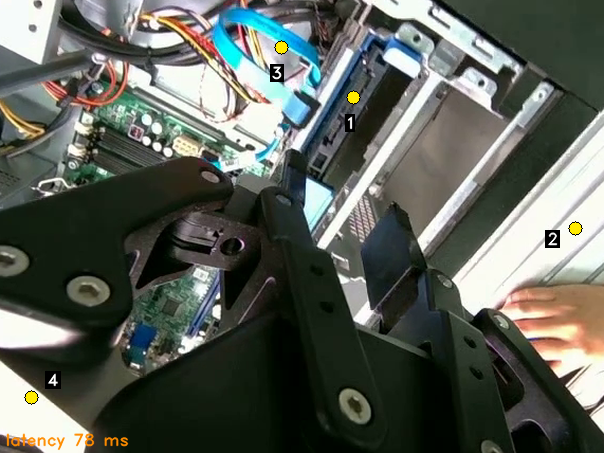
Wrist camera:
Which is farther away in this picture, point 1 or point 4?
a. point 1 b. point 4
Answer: a
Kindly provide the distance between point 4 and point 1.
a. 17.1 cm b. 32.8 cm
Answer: a
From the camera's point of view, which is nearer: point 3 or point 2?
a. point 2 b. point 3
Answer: b
